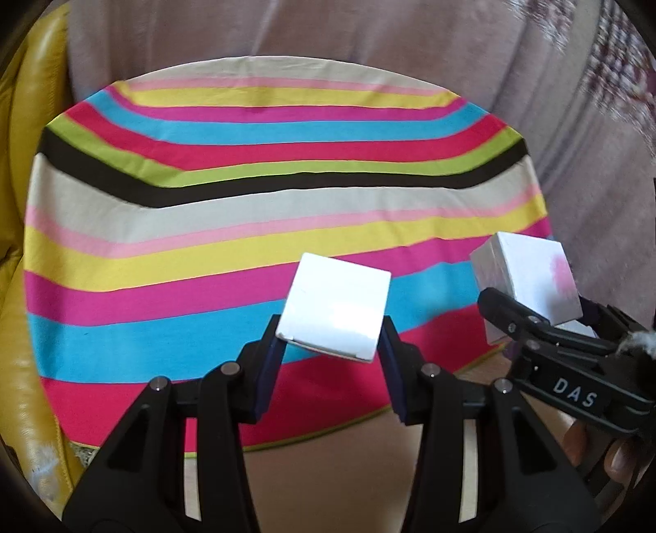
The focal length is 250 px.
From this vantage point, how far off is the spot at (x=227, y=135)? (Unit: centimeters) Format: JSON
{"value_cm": 40.5}
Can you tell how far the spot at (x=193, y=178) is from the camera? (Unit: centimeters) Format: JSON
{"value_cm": 33.5}
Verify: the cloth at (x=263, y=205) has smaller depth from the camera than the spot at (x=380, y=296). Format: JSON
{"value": false}
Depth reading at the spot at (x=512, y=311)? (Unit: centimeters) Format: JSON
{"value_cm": 10.2}
